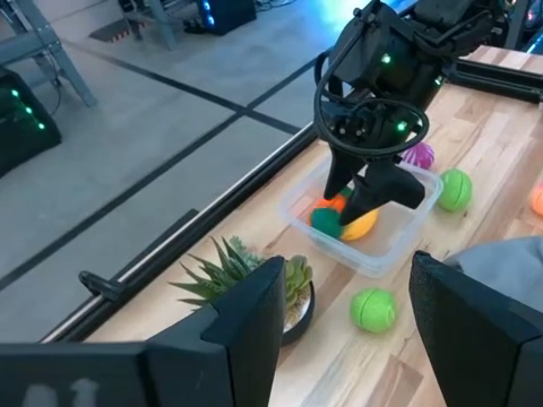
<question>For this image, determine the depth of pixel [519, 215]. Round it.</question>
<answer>I'd say 19 inches.</answer>
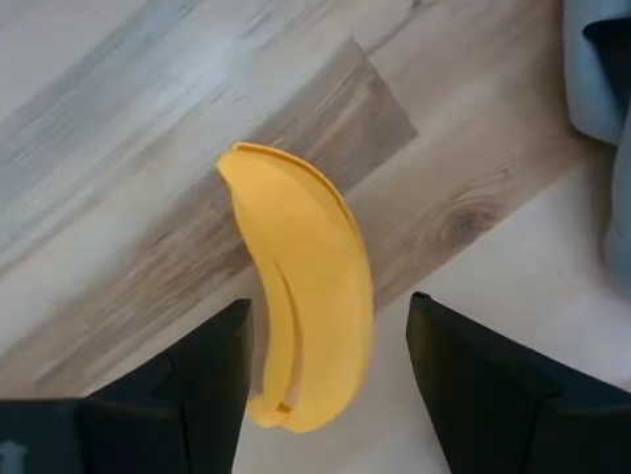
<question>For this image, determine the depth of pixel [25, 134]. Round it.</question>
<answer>I'd say 5 inches.</answer>
